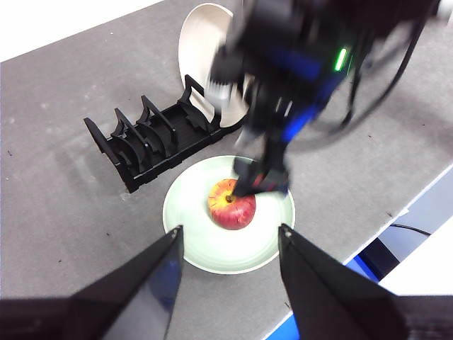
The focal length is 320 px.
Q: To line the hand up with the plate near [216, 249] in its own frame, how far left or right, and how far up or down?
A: left by 2.3 cm; down by 20.3 cm
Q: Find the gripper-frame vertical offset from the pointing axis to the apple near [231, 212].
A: down by 13.9 cm
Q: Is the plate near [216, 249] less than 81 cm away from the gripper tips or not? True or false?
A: true
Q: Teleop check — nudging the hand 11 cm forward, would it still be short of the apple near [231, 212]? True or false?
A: true
